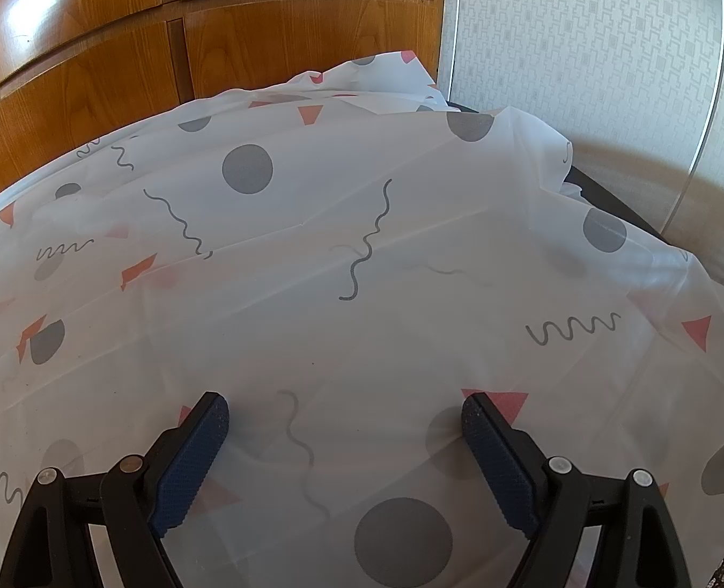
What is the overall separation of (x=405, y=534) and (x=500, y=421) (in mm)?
47

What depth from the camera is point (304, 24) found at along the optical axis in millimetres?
308

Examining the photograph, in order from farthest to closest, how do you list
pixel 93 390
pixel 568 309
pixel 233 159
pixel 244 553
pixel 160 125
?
pixel 160 125, pixel 233 159, pixel 568 309, pixel 93 390, pixel 244 553

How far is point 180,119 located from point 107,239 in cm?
20.0

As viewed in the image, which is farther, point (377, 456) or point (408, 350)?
point (408, 350)

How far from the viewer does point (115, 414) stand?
0.334ft

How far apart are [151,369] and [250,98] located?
13.02 inches

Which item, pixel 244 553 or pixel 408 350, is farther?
pixel 408 350

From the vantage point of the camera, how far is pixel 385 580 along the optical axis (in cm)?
7.3

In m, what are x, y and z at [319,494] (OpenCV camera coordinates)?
(-0.013, 0.065, 0.092)

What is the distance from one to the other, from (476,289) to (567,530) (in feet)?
0.404

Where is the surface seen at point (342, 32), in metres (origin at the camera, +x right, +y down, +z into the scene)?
(-0.019, -0.348, 0.338)

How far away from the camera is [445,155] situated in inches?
7.08

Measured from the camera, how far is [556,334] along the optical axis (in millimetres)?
141

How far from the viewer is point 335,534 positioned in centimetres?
8.3

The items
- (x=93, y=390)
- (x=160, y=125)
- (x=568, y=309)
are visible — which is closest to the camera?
(x=93, y=390)

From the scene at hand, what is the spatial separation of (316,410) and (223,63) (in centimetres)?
40.0

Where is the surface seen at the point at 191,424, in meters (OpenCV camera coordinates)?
(-0.050, 0.038, 0.082)

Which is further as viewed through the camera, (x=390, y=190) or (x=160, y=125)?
(x=160, y=125)

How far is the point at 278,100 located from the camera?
1.011 feet

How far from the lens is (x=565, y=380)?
4.86 inches

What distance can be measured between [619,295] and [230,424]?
0.218 metres

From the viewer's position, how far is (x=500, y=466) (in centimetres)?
7.9
